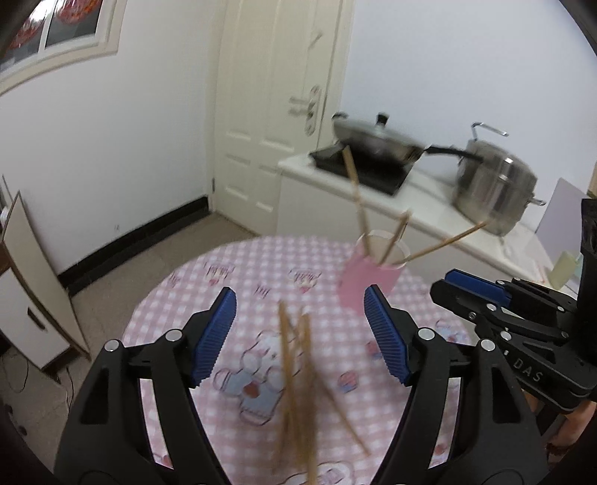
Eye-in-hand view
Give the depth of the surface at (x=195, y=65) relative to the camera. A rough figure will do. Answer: 1.13 m.
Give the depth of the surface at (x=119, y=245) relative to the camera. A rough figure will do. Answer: 1.22 m.
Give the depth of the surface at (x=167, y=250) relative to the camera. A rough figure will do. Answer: 1.37 m.
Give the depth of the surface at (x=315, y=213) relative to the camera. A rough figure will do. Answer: 0.66 m.
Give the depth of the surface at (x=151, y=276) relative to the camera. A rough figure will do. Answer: 1.16 m.
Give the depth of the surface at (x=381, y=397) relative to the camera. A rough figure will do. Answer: 0.23 m.
